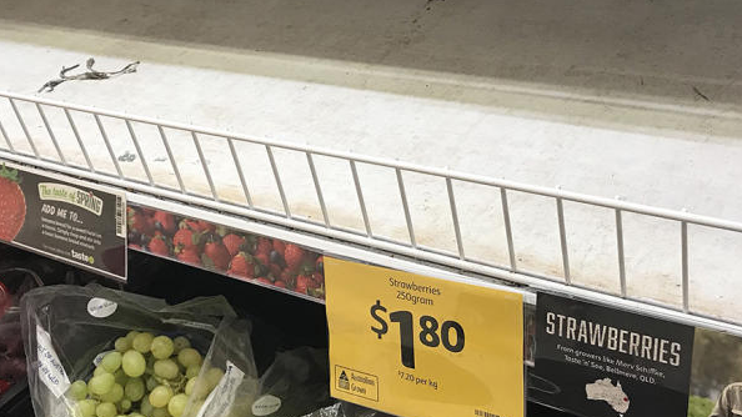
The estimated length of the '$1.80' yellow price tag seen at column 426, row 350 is 147 mm.
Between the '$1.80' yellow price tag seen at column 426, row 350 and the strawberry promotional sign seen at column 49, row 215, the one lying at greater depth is the strawberry promotional sign.
